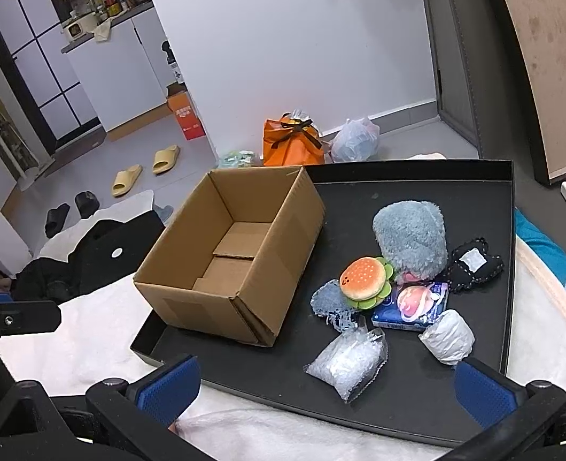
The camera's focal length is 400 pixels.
the white blanket near (262, 434) range from camera (inches): 13.9
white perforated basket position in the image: No white perforated basket in this image.
fluffy blue-grey cloth pixel: (412, 233)
the black tray near (423, 413) z distance from camera (inches): 12.4
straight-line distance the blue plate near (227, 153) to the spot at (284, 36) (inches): Not in frame.
the spot at (374, 74) to the spot at (478, 321) depth separation (inches): 42.1
